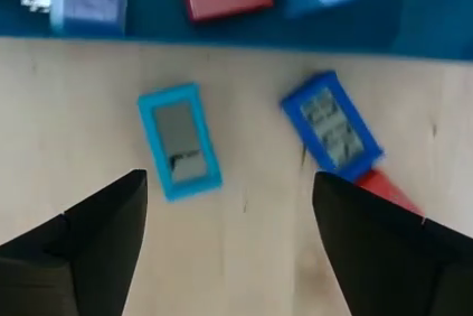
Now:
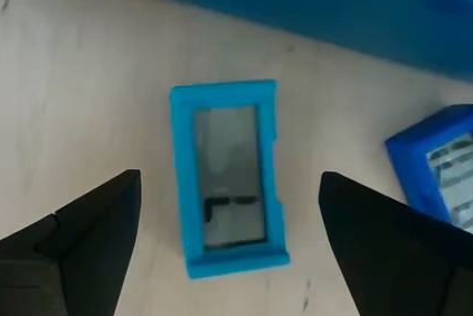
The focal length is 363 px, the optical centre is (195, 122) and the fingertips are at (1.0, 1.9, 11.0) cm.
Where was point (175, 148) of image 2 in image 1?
[146, 132]
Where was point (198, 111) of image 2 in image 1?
[155, 108]
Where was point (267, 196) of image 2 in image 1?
[205, 150]
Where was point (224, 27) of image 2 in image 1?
[162, 52]
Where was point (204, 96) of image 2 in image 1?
[156, 100]
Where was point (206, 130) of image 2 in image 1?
[161, 119]
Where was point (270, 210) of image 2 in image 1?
[207, 157]
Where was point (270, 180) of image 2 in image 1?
[204, 141]
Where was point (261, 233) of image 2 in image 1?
[204, 171]
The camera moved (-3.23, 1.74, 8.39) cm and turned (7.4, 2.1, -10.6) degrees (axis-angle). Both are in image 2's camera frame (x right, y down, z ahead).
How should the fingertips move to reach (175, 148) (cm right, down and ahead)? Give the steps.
In image 1: (146, 132)
Lens distortion: small
With the camera's turn undone = (146, 132) rotated by (-7.4, -2.1, 10.6) degrees = (126, 169)
Shift in x = 126 - 175 = -49 px
Pixels from centre = 126 - 195 = -69 px
Depth = (focal length * move right - pixels from centre * move ahead) / shift = (363 * (-3.23) - (-69) * 8.39) / (-49) = (-1172.49 - (-578.91)) / (-49) = -593.58 / (-49) = 12.1 cm
Right of the camera = (x - centre x) * depth / focal length = (175 - 195) * 12.1 / 363 = -0.7 cm
Down from the camera = (y - centre y) * depth / focal length = (148 - 122) * 12.1 / 363 = 0.9 cm
From the fingertips = (right, down, depth) - fingertips = (-0.7, 0.9, 12.1) - (1.0, 1.9, 11.0) = (-1.7, -1.0, 1.1) cm
Between the fingers? maybe
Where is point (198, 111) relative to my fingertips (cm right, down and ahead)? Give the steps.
In image 1: (155, 108)
Lens distortion: small
With the camera's turn undone = (155, 108) rotated by (-7.4, -2.1, 10.6) degrees = (140, 146)
Shift in x = 140 - 198 = -58 px
Pixels from centre = 140 - 195 = -55 px
Depth = (focal length * move right - pixels from centre * move ahead) / shift = (363 * (-3.23) - (-55) * 8.39) / (-58) = (-1172.49 - (-461.45)) / (-58) = -711.04 / (-58) = 12.3 cm
Right of the camera = (x - centre x) * depth / focal length = (198 - 195) * 12.3 / 363 = 0.1 cm
Down from the camera = (y - centre y) * depth / focal length = (111 - 122) * 12.3 / 363 = -0.4 cm
From the fingertips = (right, down, depth) - fingertips = (0.1, -0.4, 12.3) - (1.0, 1.9, 11.0) = (-0.9, -2.3, 1.3) cm
Between the fingers? no
